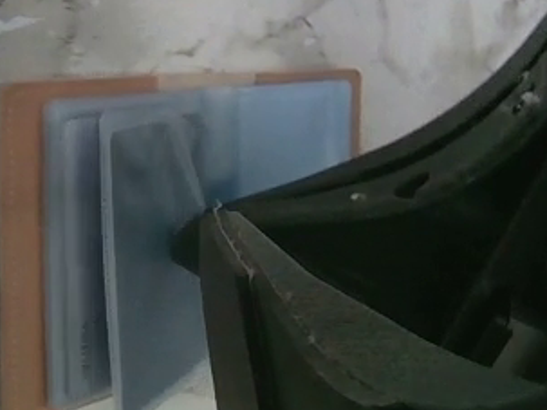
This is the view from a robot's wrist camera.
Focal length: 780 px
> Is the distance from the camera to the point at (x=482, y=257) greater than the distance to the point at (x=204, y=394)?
No.
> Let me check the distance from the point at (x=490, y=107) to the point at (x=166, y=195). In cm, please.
10.0 cm.
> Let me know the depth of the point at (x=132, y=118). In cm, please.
23.8 cm.
